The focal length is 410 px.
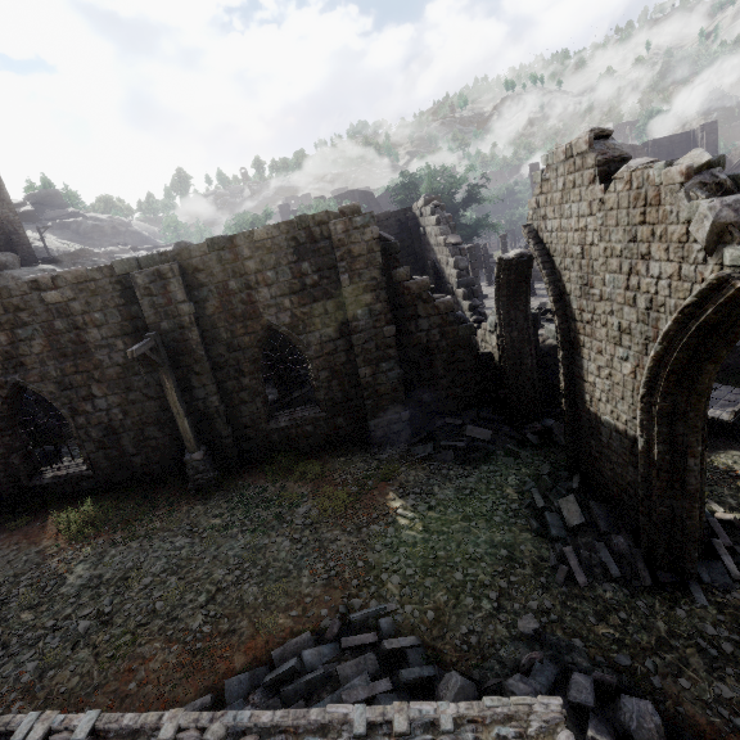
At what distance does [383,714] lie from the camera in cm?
456

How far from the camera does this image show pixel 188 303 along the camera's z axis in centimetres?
1147

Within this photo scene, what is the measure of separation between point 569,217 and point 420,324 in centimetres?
565

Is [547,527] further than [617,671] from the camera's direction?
Yes

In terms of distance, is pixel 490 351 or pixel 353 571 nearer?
pixel 353 571

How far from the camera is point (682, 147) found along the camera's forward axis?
5284 cm

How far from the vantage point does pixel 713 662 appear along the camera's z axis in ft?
20.9

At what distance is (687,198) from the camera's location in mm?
5128

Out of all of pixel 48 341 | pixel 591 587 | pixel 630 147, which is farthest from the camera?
pixel 630 147

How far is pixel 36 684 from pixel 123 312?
841 cm

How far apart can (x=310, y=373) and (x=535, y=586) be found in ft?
27.0

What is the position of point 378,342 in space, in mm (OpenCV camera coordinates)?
(247, -846, 12416)

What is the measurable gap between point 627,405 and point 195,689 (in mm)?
8764

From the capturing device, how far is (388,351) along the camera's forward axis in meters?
12.5

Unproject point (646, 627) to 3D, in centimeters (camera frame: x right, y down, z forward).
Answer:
(455, 423, 692)

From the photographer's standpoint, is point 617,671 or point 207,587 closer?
point 617,671

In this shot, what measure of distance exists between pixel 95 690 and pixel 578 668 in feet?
25.5

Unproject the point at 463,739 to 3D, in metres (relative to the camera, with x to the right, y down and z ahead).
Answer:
(0.96, 3.81, 4.38)

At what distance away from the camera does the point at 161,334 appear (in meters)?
11.7

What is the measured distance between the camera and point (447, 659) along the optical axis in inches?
272

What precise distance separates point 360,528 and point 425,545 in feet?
5.31

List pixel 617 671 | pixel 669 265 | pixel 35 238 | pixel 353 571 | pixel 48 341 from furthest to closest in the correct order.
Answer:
1. pixel 35 238
2. pixel 48 341
3. pixel 353 571
4. pixel 617 671
5. pixel 669 265

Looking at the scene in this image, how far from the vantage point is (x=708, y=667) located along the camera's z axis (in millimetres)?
6331
